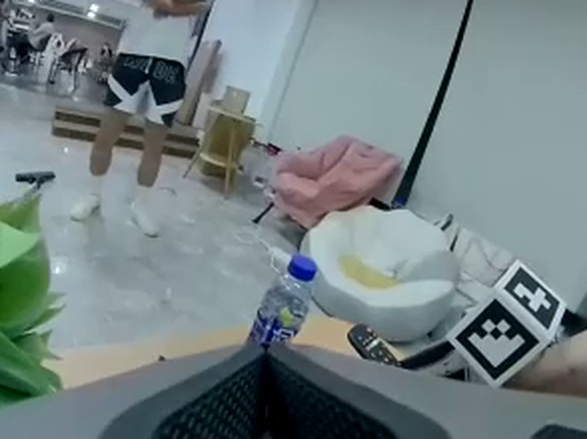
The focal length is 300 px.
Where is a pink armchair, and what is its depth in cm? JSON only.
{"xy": [336, 178], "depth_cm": 207.7}
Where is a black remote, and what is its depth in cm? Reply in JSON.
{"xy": [364, 338], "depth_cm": 35.5}
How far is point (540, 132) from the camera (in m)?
1.466
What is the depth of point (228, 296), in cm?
137.9
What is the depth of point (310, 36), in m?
3.060
